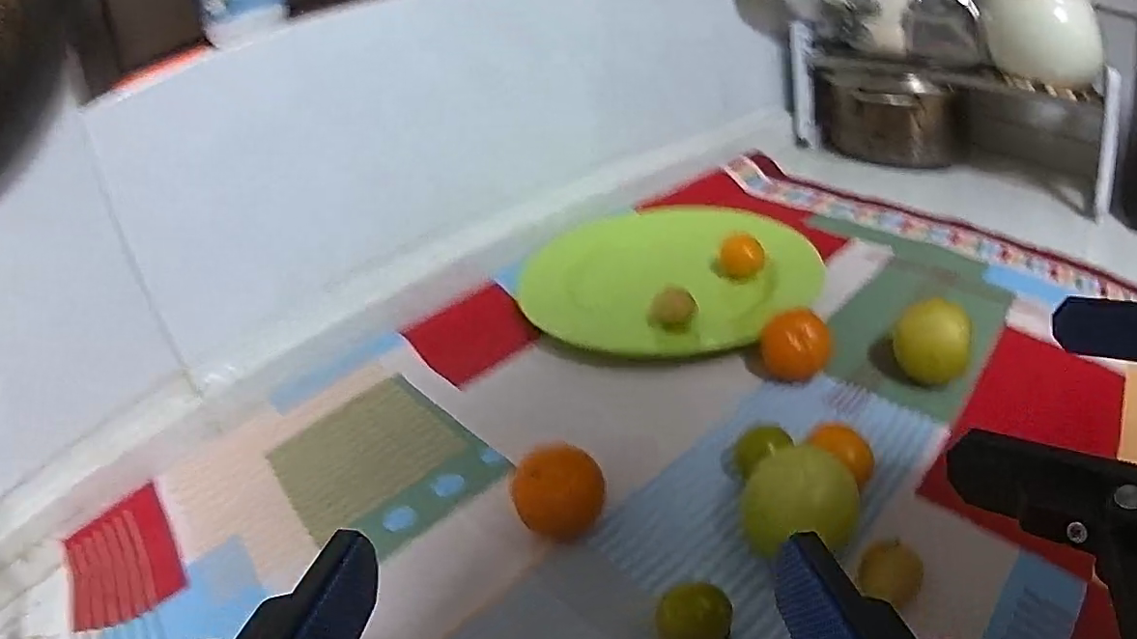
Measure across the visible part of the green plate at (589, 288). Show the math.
Real span ≈ 21.4 cm
Opposite edges: (520, 282), (823, 282)
Apparent span = 823 − 520 = 303 px
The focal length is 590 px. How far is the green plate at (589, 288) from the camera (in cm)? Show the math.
Depth = focal length × real span ÷ apparent span = 590 × 21.4 ÷ 303 = 41.7 cm
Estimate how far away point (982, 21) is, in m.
0.438
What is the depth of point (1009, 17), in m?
0.398
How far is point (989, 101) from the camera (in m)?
0.605
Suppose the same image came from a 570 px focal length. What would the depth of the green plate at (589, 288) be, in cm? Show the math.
Depth = focal length × real span ÷ apparent span = 570 × 21.4 ÷ 303 = 40.3 cm
